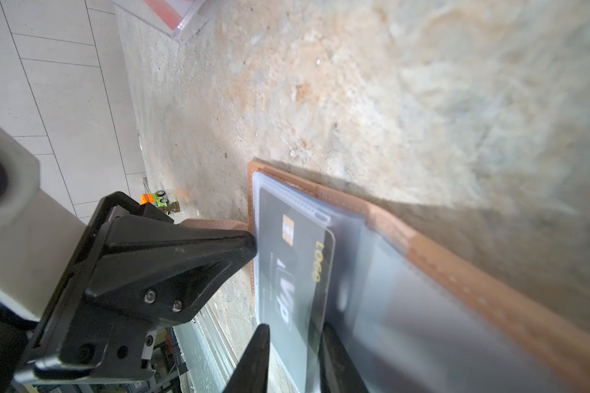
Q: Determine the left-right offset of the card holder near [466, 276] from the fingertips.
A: right by 44 mm
